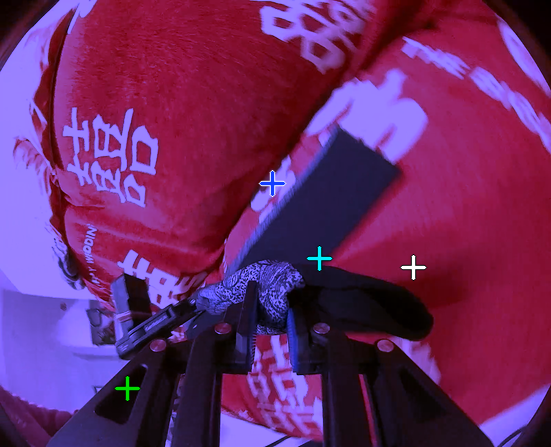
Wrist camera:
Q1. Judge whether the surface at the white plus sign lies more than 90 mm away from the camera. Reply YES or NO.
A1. YES

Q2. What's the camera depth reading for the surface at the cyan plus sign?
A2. 271 mm

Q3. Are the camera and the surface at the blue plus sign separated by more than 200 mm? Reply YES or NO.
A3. YES

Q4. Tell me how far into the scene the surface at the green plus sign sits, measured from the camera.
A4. 45 mm

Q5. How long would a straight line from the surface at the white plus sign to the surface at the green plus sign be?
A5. 222 mm

